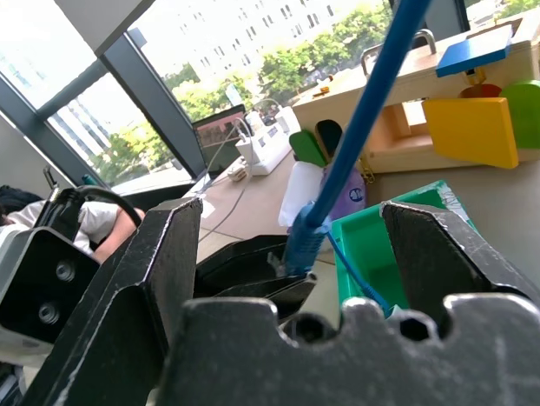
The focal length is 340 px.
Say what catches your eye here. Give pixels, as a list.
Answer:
- teal-green bin (377, 246)

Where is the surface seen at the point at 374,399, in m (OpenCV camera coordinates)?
(0.013, 0.024, 0.042)

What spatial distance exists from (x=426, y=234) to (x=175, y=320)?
2.34 inches

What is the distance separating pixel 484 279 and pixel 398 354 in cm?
2.6

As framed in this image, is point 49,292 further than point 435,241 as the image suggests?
Yes

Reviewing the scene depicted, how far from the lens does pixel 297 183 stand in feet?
1.624

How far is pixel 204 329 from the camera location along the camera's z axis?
51mm

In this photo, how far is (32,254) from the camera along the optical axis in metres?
0.133

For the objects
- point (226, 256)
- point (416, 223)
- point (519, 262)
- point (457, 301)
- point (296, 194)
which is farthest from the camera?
point (296, 194)

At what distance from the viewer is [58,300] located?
13.8 cm

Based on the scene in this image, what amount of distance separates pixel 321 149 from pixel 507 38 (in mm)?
281

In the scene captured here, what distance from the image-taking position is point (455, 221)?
7.5 centimetres

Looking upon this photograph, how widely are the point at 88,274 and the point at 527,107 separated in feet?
1.329

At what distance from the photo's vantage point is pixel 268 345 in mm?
48

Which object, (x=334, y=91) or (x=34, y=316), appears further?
(x=334, y=91)

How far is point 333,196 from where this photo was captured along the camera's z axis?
2.99 inches

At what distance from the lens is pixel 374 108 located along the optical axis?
0.071 m

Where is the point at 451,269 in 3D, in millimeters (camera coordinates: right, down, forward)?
(37, 14, 69)
